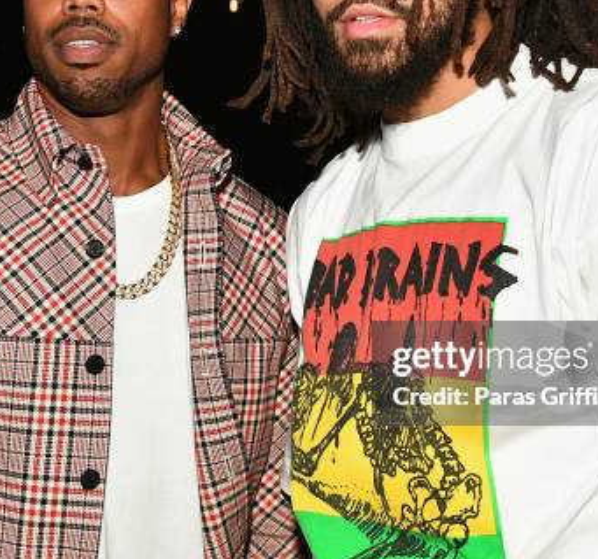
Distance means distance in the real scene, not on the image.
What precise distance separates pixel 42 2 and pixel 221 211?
1.90 ft

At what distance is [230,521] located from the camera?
2.35m

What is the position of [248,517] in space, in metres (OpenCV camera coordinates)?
(-0.10, 0.49, 2.47)

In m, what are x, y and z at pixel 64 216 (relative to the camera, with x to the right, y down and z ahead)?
(-0.46, -0.12, 2.32)

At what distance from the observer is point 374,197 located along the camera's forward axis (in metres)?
2.02

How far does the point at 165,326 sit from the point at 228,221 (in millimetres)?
307

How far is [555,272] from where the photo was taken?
5.37 feet

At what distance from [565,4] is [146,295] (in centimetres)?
101

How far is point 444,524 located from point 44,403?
847 millimetres

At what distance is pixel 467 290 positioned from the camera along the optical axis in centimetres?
170

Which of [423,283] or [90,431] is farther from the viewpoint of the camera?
[90,431]

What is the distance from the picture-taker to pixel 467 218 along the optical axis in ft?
5.75

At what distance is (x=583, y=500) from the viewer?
1646 mm

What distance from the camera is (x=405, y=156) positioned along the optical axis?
1.97 metres

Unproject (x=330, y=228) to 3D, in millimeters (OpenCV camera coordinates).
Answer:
(57, -92, 2129)

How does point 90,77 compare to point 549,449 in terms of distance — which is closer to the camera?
point 549,449

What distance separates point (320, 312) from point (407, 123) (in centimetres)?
36

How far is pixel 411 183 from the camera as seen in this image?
6.31 ft

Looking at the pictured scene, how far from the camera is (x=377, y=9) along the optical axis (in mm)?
1901

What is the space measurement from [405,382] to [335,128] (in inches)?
29.2

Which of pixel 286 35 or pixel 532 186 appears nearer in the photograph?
pixel 532 186
